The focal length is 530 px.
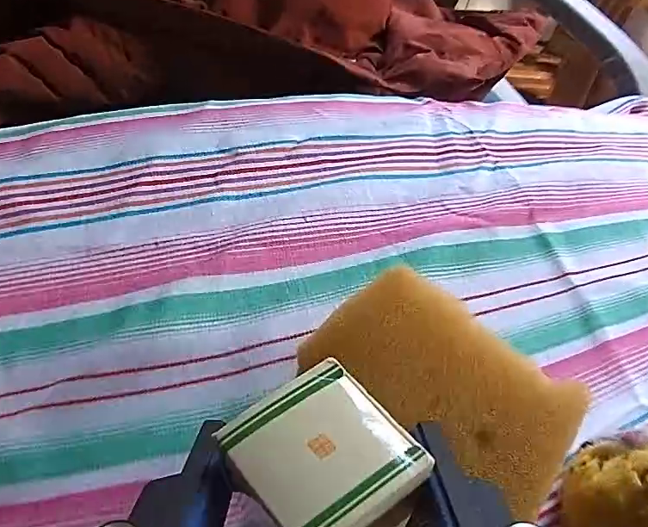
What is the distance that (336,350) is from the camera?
0.440 feet

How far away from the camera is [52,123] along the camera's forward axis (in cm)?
24.5

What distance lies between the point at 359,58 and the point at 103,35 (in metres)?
0.19

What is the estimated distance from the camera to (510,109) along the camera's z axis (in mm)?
323

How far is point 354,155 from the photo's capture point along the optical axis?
0.26 m

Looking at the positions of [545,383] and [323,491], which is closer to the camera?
[323,491]

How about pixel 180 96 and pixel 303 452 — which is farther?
pixel 180 96

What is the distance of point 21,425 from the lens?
5.74 inches

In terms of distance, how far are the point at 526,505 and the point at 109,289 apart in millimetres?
158

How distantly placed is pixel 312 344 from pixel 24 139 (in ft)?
0.64

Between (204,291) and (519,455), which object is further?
(204,291)

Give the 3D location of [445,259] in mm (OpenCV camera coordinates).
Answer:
(53, -2, 227)

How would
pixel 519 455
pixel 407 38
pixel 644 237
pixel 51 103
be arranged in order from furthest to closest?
pixel 407 38, pixel 51 103, pixel 644 237, pixel 519 455

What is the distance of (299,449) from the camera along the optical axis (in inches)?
3.88

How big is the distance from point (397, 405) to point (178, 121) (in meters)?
0.19

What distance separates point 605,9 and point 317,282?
793 mm

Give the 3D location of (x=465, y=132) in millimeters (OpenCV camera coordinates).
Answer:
(82, -76, 293)

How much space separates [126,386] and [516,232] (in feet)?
0.62

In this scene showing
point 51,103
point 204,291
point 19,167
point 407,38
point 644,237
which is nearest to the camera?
point 204,291

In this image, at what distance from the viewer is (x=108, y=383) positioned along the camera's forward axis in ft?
0.53

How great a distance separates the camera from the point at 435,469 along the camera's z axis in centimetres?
9.8

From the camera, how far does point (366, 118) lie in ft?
0.93

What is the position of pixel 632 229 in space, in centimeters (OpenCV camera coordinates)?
(18.2, -2.2, 27.6)
